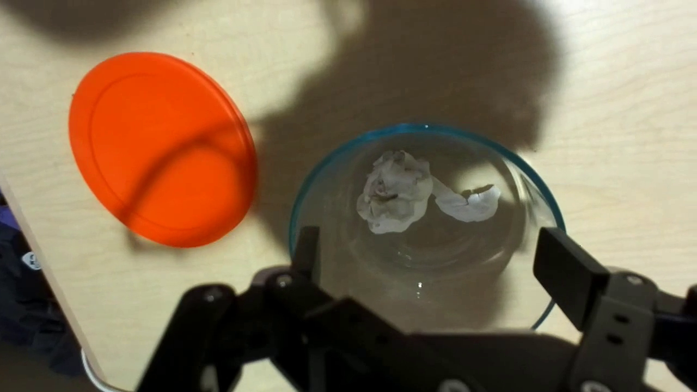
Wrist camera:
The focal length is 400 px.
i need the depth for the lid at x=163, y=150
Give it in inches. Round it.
12 in.
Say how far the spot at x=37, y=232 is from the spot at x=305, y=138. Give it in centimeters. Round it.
29 cm.
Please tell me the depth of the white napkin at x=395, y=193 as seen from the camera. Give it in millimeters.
260 mm.
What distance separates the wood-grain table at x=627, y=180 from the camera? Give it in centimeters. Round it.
25 cm.
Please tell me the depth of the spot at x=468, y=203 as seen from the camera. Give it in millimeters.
272 mm.
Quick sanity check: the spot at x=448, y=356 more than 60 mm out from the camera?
Yes.
